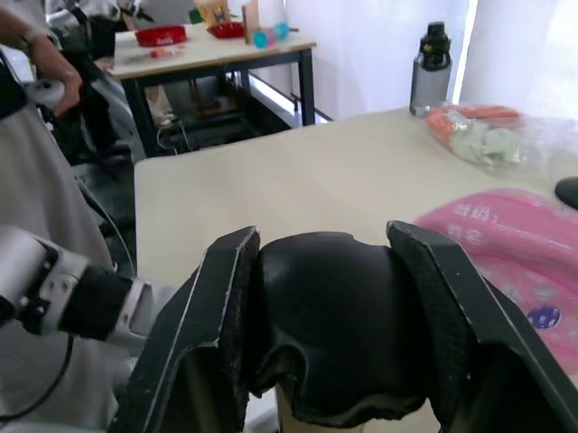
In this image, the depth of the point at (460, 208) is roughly 0.309 m.
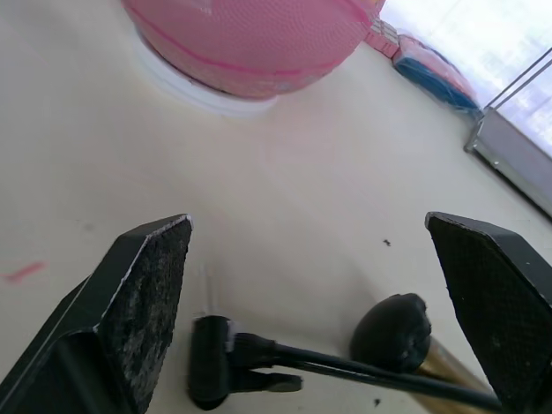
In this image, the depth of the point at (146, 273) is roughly 0.071 m.
